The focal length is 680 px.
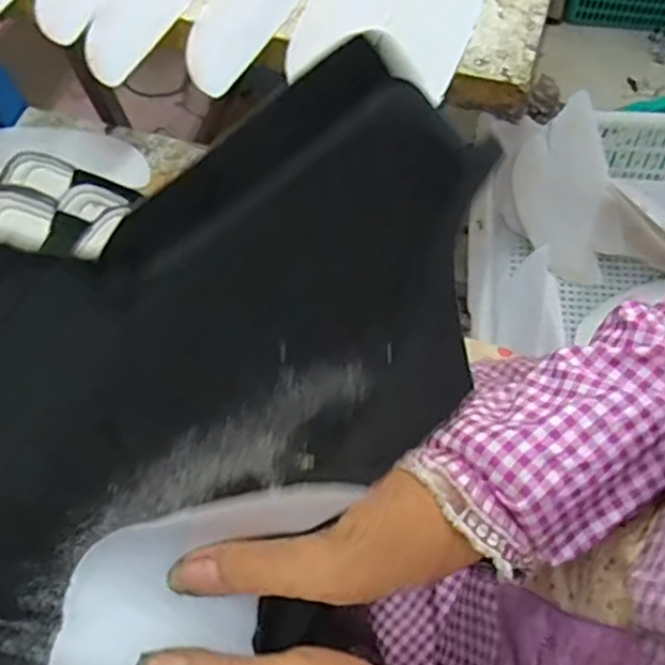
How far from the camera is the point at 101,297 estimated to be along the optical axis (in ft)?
0.641

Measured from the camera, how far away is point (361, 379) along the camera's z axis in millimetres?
209

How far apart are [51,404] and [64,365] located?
16 millimetres

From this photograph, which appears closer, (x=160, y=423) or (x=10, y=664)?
(x=160, y=423)

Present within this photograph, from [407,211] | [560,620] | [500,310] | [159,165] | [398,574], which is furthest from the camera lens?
[500,310]

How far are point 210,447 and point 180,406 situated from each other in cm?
1.8

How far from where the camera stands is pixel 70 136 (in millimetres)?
602

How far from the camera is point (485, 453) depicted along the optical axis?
11.49 inches

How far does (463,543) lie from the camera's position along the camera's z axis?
283 mm

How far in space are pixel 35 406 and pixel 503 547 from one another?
188 mm

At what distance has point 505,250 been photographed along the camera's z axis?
975 millimetres

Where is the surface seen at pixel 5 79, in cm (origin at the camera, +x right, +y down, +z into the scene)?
(-27.4, -21.3, 59.2)

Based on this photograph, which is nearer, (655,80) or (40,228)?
(40,228)

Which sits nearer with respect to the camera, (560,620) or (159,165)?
(560,620)

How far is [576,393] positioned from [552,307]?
69.6cm

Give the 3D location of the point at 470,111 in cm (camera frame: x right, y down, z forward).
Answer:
(11.2, -17.9, 54.4)

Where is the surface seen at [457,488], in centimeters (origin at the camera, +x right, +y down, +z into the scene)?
(5.3, 6.6, 28.7)

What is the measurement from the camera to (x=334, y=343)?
20.4 cm

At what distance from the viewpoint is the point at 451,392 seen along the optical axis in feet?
0.705

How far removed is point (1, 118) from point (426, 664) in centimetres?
56.9

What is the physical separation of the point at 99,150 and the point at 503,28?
350mm

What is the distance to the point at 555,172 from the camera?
91.3 cm

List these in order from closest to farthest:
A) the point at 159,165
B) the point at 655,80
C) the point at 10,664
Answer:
1. the point at 10,664
2. the point at 159,165
3. the point at 655,80
